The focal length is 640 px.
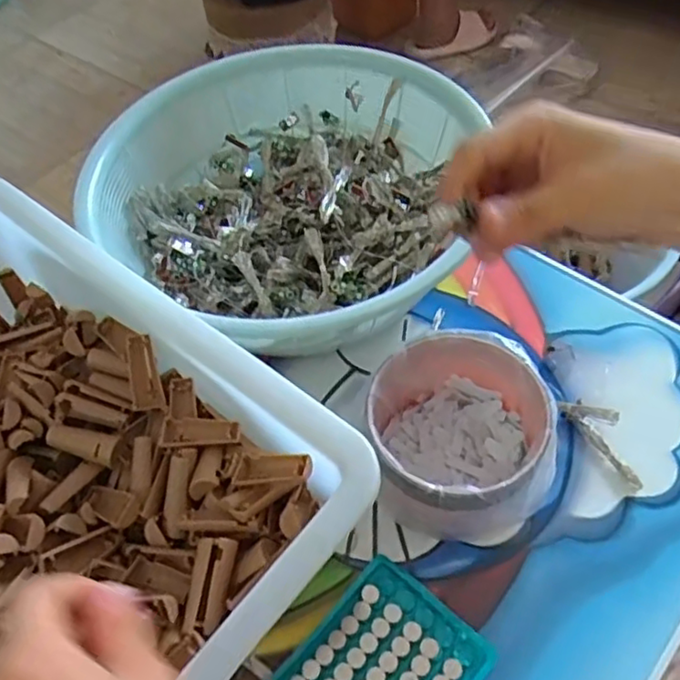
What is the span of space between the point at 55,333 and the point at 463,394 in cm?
31.9

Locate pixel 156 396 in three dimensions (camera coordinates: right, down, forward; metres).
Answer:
(-0.123, 0.038, 0.431)

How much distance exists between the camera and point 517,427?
0.448 m

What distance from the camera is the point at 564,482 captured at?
1.491 ft

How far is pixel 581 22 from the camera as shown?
1712 millimetres

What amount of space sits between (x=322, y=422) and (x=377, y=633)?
0.475 ft

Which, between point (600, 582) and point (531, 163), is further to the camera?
point (600, 582)

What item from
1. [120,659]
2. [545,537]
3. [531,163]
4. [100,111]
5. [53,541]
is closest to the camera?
[120,659]

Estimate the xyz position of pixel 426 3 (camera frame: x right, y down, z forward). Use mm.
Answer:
(207, -808, 1546)

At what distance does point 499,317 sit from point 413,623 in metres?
0.257

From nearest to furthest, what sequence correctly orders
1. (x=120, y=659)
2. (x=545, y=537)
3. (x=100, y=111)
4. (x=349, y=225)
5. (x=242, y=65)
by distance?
(x=120, y=659) → (x=545, y=537) → (x=349, y=225) → (x=242, y=65) → (x=100, y=111)

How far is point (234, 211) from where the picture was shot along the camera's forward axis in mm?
556

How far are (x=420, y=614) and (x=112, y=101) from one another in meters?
1.600

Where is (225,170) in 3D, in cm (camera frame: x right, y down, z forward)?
(-10.3, -15.3, 58.2)

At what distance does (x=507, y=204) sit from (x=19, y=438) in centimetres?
34.5

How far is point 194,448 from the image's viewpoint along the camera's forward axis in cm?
40.4

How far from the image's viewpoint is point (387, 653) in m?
0.394

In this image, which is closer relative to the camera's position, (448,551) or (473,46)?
(448,551)

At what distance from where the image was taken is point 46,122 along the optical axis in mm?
1659

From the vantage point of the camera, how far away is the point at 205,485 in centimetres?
38.7

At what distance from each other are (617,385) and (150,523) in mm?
354

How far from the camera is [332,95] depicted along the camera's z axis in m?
0.613

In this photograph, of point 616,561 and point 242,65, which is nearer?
point 616,561
